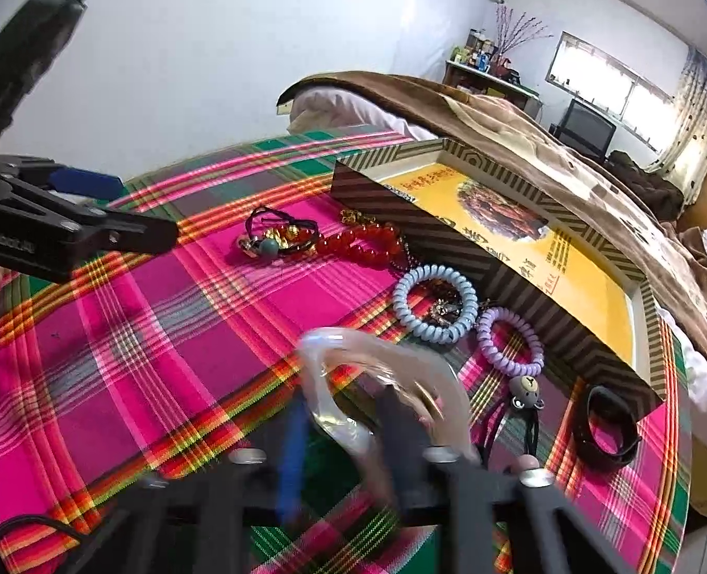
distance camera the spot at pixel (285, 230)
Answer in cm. It's about 21.5cm away.
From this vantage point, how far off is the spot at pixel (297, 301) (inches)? Looks like 7.1in.
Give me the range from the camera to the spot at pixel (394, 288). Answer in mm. Around 204mm.
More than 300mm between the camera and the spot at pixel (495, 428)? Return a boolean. false
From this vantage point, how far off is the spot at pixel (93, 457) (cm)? Somewhere near 9.0cm.
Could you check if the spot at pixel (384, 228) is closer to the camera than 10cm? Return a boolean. false
